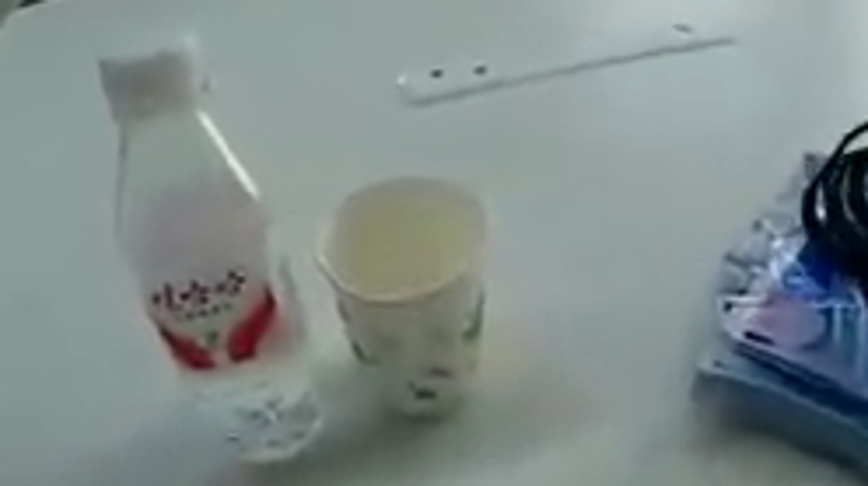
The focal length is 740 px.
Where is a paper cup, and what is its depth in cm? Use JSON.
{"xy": [404, 246], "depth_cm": 30.2}
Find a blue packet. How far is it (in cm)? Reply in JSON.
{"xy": [845, 368], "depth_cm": 27.8}
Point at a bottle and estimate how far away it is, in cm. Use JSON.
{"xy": [215, 284], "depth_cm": 22.1}
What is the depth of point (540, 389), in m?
0.314
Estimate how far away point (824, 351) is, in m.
0.285
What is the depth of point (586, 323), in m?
0.344
